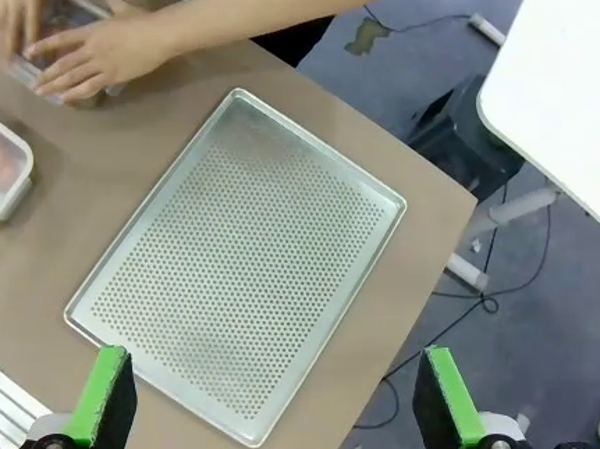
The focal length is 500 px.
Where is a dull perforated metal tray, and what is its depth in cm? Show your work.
Location: (234, 273)
Opposite edges: (156, 387), (322, 142)
Size in pixels = √((322 − 156)² + (387 − 142)²) = 296 px
Real size ≈ 40.9 cm
Depth = focal length × real size ÷ size in pixels = 500 × 40.9 ÷ 296 = 69.1 cm
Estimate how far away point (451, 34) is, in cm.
191.2
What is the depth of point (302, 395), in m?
0.640
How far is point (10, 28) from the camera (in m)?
0.577
